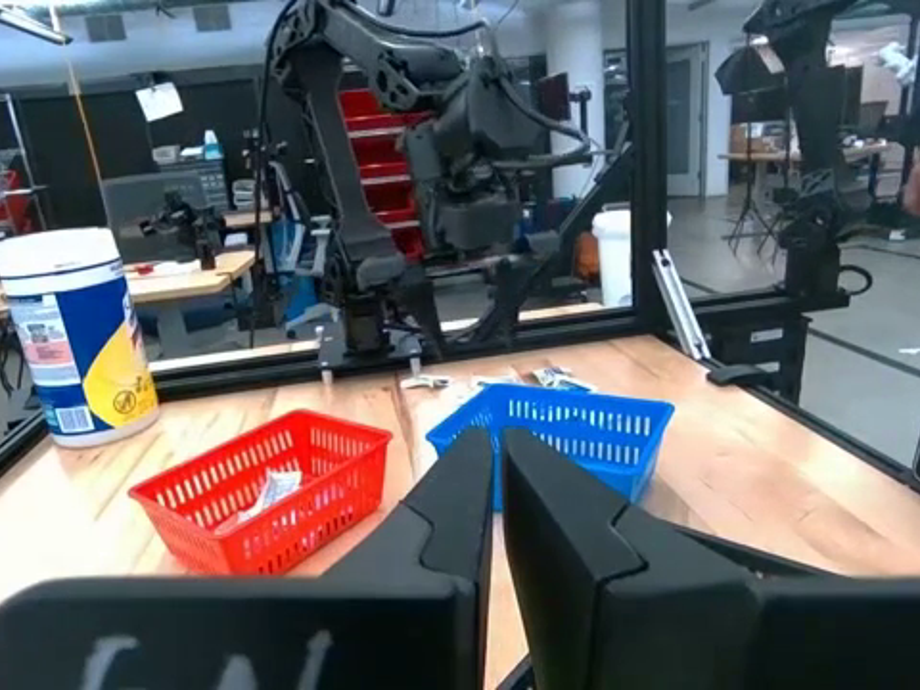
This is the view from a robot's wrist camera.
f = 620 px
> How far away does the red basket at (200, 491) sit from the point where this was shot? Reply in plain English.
The distance from the camera to the red basket at (200, 491) is 45.1 centimetres.
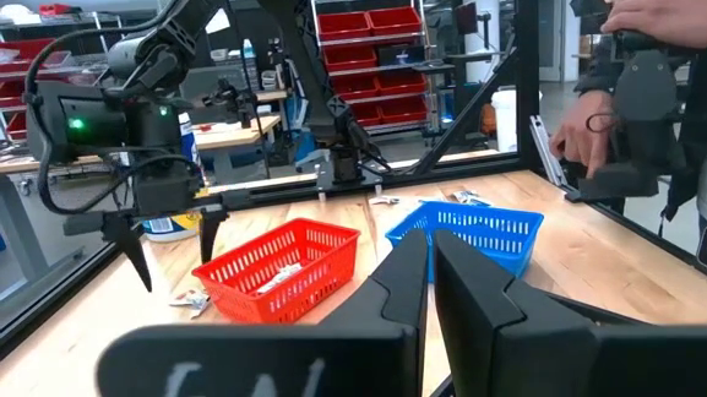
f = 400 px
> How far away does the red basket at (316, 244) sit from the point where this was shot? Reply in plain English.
The distance from the camera to the red basket at (316, 244) is 50.3 centimetres.
